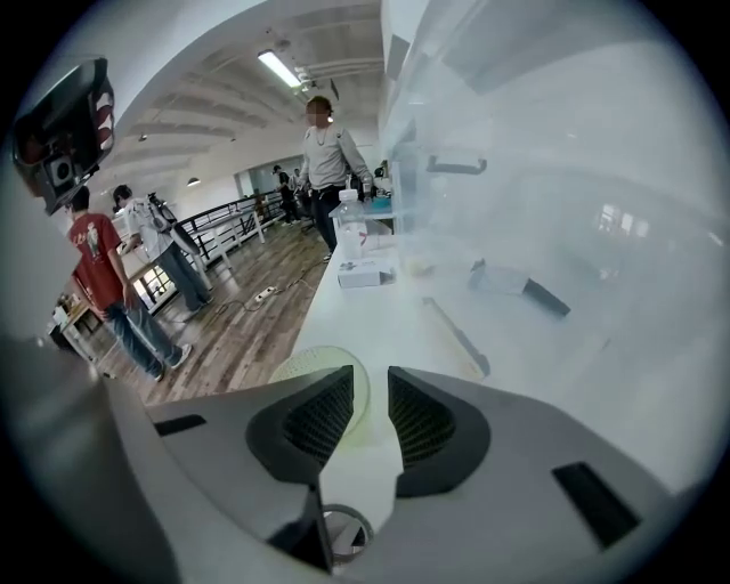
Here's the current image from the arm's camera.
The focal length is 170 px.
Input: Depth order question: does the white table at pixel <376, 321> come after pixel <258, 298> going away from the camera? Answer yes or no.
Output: no
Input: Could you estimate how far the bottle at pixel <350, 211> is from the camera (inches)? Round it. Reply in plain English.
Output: Measured from the camera, the bottle at pixel <350, 211> is 14 in away.
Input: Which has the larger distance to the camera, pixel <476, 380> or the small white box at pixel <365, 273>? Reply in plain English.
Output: Between pixel <476, 380> and the small white box at pixel <365, 273>, the more distant from the lens is the small white box at pixel <365, 273>.
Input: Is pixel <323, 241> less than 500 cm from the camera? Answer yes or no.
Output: yes
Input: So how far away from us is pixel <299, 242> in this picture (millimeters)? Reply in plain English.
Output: The camera is separated from pixel <299, 242> by 2970 mm.
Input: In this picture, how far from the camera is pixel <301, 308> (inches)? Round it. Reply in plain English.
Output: The camera is separated from pixel <301, 308> by 59 in.
